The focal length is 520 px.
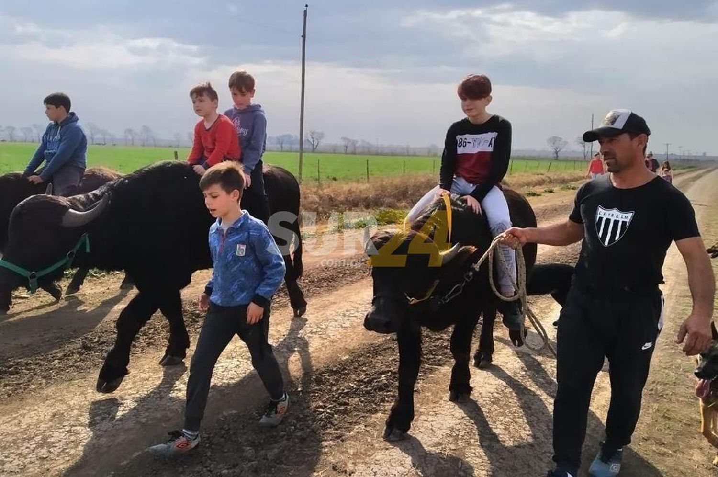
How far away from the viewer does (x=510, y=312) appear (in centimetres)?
475

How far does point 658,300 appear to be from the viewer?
10.7ft

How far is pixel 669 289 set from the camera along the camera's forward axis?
322 inches

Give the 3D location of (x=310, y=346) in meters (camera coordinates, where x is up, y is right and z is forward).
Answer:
(-1.17, -0.52, 5.65)

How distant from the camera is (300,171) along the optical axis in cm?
1958

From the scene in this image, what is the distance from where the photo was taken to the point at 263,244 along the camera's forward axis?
3.70 metres

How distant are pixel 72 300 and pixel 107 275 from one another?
1379 mm

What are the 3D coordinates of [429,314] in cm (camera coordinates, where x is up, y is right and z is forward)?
(-60, 55, 408)

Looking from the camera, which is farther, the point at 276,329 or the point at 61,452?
the point at 276,329

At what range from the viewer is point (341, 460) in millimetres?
3639

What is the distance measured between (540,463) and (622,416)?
0.67 metres

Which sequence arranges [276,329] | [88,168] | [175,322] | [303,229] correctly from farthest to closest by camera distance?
[303,229]
[88,168]
[276,329]
[175,322]

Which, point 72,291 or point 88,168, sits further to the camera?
point 88,168

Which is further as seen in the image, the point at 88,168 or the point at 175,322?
the point at 88,168

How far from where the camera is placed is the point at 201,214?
5.45 meters

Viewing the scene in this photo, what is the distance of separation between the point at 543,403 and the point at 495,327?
2.01 meters

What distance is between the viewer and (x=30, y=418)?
402 cm

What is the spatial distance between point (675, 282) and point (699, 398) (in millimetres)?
4908

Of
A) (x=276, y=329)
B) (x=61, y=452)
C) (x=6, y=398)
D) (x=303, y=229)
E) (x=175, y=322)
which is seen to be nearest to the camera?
(x=61, y=452)

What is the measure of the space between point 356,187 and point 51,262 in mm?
14745

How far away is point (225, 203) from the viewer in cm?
362

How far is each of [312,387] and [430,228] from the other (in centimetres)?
187

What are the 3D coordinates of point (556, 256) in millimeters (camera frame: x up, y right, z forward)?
(-349, 3845, 10109)
